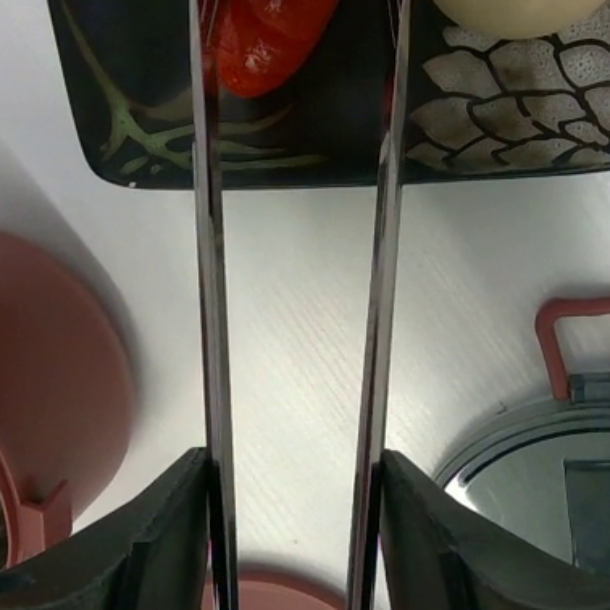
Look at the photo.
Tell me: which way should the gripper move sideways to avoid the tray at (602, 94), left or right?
Left.
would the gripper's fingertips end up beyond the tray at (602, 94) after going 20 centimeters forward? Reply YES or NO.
YES.
